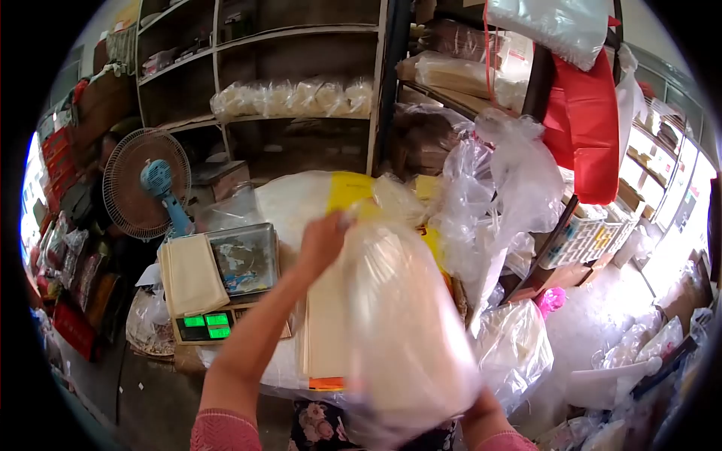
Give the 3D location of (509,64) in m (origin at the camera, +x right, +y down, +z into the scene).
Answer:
(0.789, -0.966, 0.921)

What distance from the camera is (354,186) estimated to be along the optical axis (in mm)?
960

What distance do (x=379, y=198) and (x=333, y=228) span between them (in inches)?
23.46

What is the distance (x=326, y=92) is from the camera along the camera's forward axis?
76.6cm

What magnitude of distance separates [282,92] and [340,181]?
45.7cm

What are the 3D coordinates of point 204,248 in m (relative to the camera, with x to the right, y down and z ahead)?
(-0.443, 0.051, 0.484)

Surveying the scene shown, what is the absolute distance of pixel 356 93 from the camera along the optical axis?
76.5 centimetres

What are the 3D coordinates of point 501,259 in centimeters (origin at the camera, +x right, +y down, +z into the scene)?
(32.9, 7.9, 53.7)

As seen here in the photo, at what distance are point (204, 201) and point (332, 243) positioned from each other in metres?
0.849

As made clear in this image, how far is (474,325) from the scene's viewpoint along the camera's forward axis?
0.650 m

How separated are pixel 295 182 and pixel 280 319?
2.481ft

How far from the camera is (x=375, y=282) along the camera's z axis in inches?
11.67

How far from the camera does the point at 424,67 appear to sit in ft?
2.251

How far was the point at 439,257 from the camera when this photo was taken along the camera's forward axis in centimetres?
67.6

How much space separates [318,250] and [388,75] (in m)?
1.371

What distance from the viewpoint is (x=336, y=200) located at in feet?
2.901

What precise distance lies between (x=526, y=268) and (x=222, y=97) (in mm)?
1394

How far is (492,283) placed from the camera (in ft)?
1.883

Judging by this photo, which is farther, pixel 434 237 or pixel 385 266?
pixel 434 237
